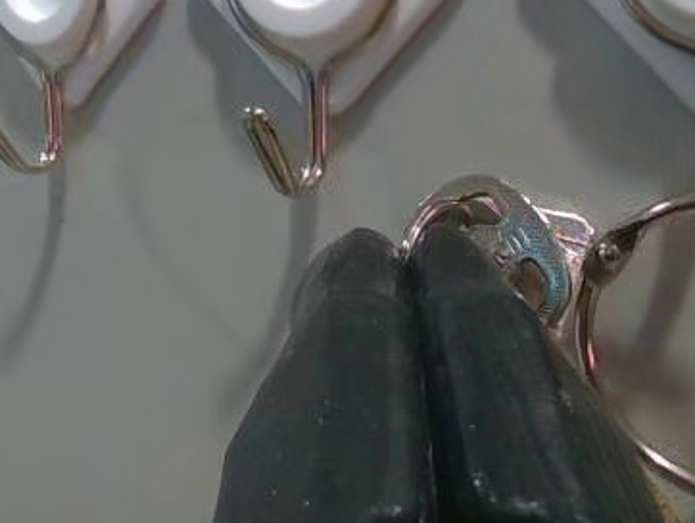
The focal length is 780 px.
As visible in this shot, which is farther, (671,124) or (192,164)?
(192,164)

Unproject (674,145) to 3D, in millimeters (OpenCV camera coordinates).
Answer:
(44, -16, 105)

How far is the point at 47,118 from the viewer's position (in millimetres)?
158

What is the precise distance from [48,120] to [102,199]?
0.064 ft

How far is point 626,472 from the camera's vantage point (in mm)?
63

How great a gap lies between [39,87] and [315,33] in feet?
0.25

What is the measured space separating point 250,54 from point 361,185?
0.104 ft

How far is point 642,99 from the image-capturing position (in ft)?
0.35

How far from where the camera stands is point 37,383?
0.18 meters

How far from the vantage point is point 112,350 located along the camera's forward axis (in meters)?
0.17

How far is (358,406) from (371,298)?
0.053ft

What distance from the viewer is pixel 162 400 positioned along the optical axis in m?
0.16

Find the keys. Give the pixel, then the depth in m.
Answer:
(517, 245), 0.116 m

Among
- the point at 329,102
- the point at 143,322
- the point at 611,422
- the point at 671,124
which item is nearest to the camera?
the point at 611,422

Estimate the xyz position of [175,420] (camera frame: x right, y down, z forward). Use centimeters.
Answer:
(-3.6, 3.3, 16.3)

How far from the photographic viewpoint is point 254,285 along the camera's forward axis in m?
0.15

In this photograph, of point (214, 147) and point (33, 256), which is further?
point (33, 256)

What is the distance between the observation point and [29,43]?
5.94 inches
